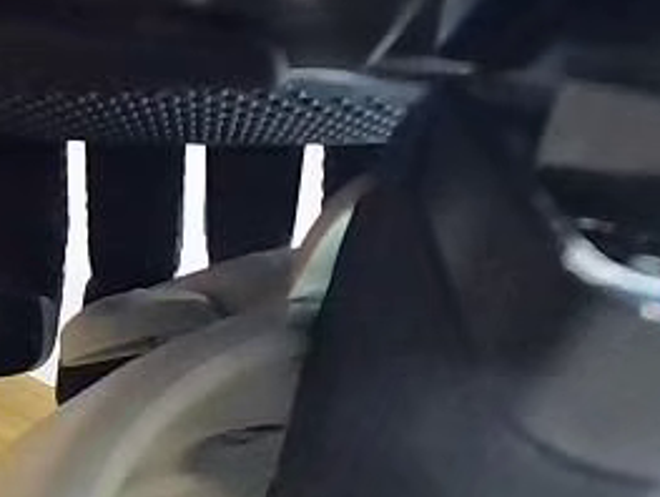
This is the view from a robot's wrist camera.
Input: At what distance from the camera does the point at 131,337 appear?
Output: 0.110 m.
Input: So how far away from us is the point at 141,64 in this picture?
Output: 0.060 m.
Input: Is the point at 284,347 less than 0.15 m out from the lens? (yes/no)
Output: Yes.
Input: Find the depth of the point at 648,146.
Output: 0.058 m.
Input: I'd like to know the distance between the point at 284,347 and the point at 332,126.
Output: 0.025 m.
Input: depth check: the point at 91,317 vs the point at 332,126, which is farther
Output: The point at 91,317.
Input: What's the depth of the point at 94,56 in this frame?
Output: 0.059 m.
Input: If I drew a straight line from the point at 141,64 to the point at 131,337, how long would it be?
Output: 0.059 m.
